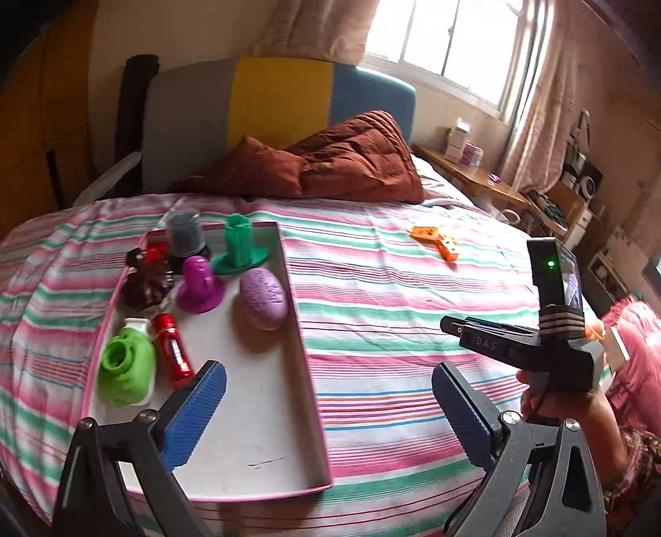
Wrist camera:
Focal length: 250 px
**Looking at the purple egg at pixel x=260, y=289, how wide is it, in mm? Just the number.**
41

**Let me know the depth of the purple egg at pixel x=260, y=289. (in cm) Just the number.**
23.2

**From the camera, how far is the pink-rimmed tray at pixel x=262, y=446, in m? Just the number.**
0.157

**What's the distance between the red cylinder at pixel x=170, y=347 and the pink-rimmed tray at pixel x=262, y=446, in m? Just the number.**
0.109

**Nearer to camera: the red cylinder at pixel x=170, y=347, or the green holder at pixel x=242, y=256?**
red cylinder

